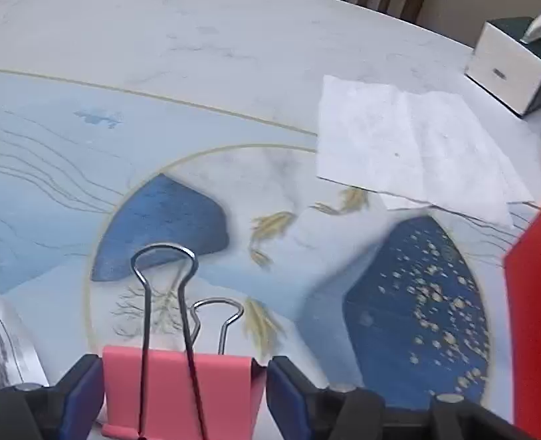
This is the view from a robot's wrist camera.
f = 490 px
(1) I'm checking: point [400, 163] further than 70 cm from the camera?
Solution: nope
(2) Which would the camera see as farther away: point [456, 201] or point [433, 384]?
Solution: point [456, 201]
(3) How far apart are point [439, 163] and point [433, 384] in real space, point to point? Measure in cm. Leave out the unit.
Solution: 19.6
